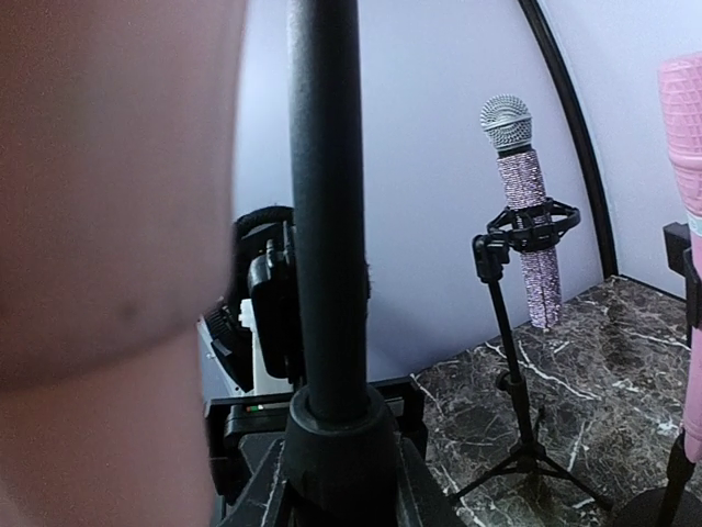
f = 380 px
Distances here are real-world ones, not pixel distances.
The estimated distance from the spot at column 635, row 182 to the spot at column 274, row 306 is 76 centimeters.
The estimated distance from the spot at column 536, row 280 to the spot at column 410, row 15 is 57 centimeters.
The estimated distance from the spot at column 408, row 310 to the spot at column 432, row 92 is 43 centimeters.
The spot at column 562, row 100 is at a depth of 65 centimeters.
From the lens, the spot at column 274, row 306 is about 11 centimeters away.
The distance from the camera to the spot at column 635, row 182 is 56 centimeters.
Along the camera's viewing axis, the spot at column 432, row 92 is 65 centimeters out.
